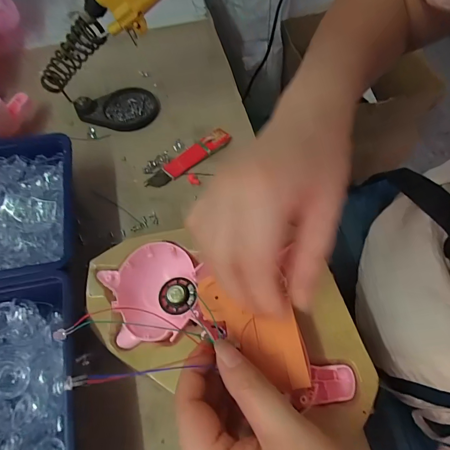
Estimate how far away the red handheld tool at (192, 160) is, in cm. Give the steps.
Edge pixels: (148, 186), (227, 132)
Actual size across the line of sight ≈ 10.4 cm
Size in pixels = √((227 − 148)² + (186 − 132)²) = 96 px
Focal length ≈ 320 px
Distance from the camera = focal length × actual size / size in pixels = 320 × 10.4 / 96 = 34.7 cm
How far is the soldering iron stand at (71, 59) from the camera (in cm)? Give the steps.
Edge pixels: (60, 44), (151, 122)
Actual size across the line of sight ≈ 13.0 cm
Size in pixels = √((151 − 60)² + (122 − 44)²) = 120 px
Distance from the camera = focal length × actual size / size in pixels = 320 × 13.0 / 120 = 34.7 cm
